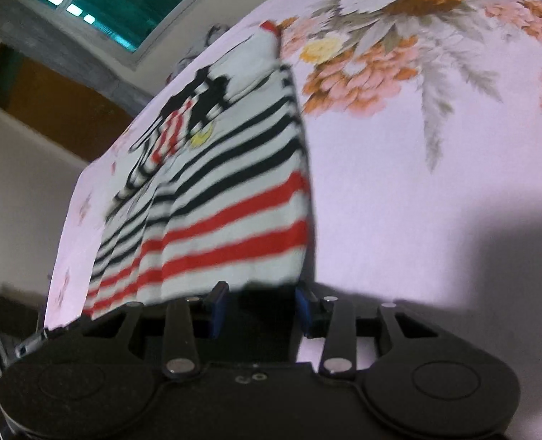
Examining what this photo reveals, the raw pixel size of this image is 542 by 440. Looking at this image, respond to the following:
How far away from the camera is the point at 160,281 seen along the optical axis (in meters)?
0.242

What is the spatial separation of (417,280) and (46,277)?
8.427 ft

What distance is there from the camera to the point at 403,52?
17.8 cm

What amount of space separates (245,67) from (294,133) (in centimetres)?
20.8

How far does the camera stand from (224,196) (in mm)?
233

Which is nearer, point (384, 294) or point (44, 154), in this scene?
point (384, 294)

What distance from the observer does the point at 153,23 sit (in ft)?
4.998

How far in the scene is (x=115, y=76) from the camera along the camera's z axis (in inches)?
67.27

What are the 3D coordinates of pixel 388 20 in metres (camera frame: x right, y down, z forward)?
(0.129, -0.216, 0.207)

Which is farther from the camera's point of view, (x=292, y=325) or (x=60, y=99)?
(x=60, y=99)

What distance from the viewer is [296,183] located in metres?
0.189

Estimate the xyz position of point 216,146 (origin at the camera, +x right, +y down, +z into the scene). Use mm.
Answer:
(-60, -83, 287)

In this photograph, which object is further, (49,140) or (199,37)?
(49,140)

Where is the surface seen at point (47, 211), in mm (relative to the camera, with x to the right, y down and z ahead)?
(-2121, -103, 1882)

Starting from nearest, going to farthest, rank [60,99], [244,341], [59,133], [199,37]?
[244,341]
[199,37]
[60,99]
[59,133]

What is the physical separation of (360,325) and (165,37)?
2.261m

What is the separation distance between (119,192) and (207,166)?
0.300 metres

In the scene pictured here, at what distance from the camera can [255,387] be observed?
0.161ft

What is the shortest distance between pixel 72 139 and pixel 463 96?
2993mm

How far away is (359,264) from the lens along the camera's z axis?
0.138m

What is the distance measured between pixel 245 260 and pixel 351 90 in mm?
165

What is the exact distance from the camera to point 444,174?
12.5cm

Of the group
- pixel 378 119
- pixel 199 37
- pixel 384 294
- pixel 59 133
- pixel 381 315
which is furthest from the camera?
pixel 59 133
